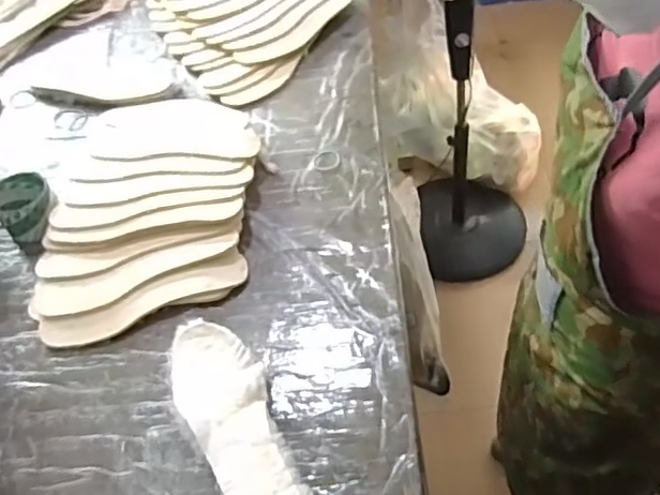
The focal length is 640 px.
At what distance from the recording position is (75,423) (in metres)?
0.737

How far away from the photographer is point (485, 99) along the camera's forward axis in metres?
1.847

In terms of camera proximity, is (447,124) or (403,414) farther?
(447,124)

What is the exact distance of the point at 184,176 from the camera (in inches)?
36.54

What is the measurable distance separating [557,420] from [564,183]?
1.118ft

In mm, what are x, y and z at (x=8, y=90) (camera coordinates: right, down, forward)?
(-562, -273, 1194)

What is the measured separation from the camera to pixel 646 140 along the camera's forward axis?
0.457 metres

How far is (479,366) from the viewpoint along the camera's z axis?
59.16 inches

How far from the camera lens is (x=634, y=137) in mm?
468

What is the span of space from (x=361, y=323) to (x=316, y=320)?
0.056 m

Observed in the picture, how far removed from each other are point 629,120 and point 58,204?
0.748 meters

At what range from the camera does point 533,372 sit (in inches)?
32.14

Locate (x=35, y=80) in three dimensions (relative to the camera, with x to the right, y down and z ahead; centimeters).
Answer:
(-51.9, -29.3, 120.4)

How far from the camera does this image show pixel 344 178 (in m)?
0.937

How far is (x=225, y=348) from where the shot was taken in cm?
75.2

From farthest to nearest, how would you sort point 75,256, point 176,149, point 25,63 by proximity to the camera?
point 25,63
point 176,149
point 75,256

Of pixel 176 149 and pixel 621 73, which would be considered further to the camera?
pixel 176 149

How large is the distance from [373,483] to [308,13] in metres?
0.848

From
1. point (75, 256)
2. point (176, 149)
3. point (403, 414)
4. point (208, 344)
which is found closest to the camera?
point (403, 414)

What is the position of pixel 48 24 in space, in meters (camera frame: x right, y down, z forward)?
(-0.526, -0.418, 1.282)

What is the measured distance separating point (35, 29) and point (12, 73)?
0.338 feet

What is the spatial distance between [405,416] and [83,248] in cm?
48.6
